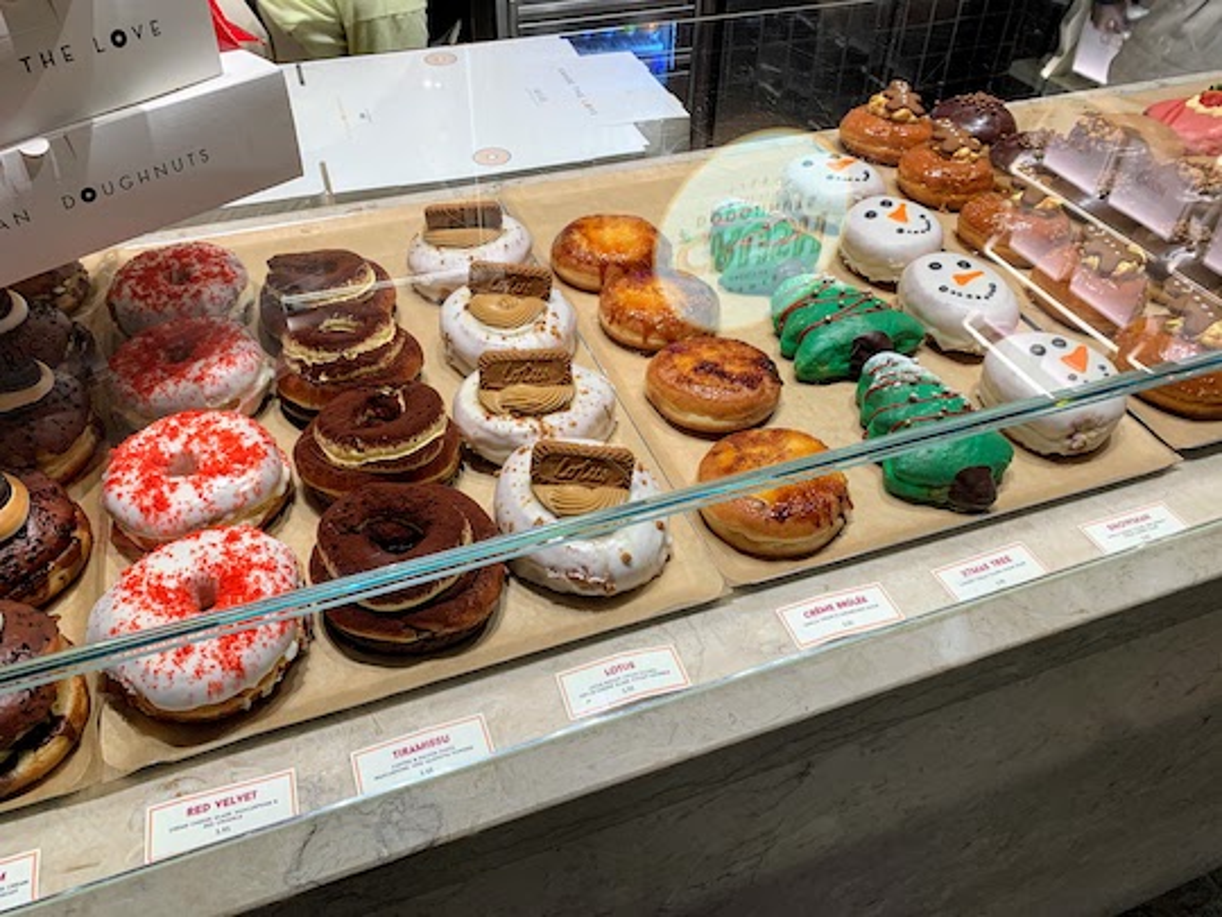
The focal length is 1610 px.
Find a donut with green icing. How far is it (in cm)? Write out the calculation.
Position in the image: (935, 463)
Edges: (867, 363), (987, 508)
Size in the image = √((987 − 867)² + (508 − 363)²) = 188 px
True size ≈ 10.2 cm
Depth = focal length × true size / size in the image = 1610 × 10.2 / 188 = 87.4 cm
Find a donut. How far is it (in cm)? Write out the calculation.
Position in the image: (200, 596)
Edges: (130, 700), (279, 542)
Size in the image = √((279 − 130)² + (700 − 542)²) = 217 px
True size ≈ 10.1 cm
Depth = focal length × true size / size in the image = 1610 × 10.1 / 217 = 74.9 cm
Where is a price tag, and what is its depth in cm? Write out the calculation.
Position in the image: (218, 813)
Edges: (145, 838), (295, 789)
Size in the image = √((295 − 145)² + (838 − 789)²) = 158 px
True size ≈ 7.0 cm
Depth = focal length × true size / size in the image = 1610 × 7.0 / 158 = 71.3 cm
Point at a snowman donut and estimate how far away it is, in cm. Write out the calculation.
Position in the image: (1046, 379)
Edges: (994, 345), (1109, 435)
Size in the image = √((1109 − 994)² + (435 − 345)²) = 146 px
True size ≈ 8.2 cm
Depth = focal length × true size / size in the image = 1610 × 8.2 / 146 = 90.4 cm
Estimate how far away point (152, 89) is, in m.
0.71
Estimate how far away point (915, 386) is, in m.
0.90
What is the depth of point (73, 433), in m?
0.85
